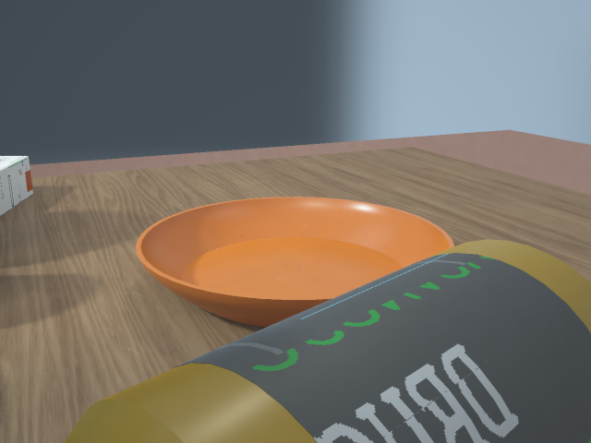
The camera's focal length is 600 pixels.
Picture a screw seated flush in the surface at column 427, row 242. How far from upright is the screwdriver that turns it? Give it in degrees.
50
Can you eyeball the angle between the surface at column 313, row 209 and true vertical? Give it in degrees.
38
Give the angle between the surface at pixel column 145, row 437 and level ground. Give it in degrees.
33
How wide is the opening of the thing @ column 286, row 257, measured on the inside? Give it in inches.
5.7
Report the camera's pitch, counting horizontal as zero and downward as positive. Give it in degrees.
17
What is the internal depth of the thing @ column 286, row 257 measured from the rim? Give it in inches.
0.7
